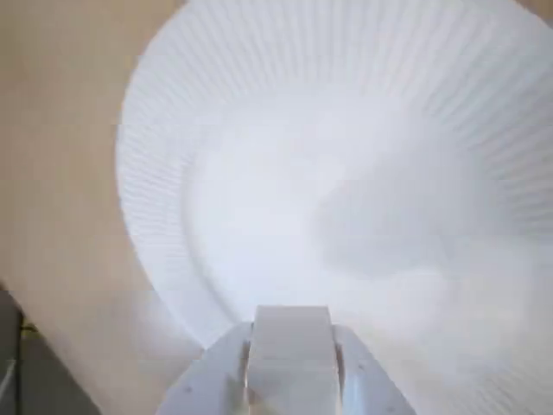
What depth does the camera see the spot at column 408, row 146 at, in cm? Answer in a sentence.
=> From the lens, the spot at column 408, row 146 is about 9.3 cm away.
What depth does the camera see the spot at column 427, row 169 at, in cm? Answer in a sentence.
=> From the lens, the spot at column 427, row 169 is about 9.3 cm away.
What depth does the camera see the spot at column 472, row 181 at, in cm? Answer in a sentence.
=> From the lens, the spot at column 472, row 181 is about 8.8 cm away.
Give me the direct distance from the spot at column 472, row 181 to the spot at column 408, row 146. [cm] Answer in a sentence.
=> The actual distance between the spot at column 472, row 181 and the spot at column 408, row 146 is close to 2.1 cm.
